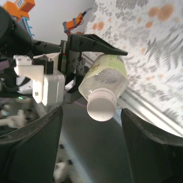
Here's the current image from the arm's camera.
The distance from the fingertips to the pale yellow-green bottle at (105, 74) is 2.0 inches.
